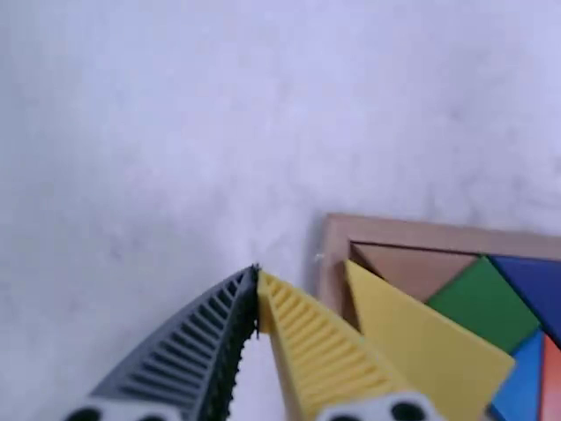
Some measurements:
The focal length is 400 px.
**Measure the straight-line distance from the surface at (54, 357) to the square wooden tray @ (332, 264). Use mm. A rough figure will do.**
100 millimetres.

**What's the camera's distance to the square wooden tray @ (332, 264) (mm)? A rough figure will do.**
138 millimetres.

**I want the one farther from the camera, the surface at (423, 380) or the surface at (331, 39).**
The surface at (331, 39).

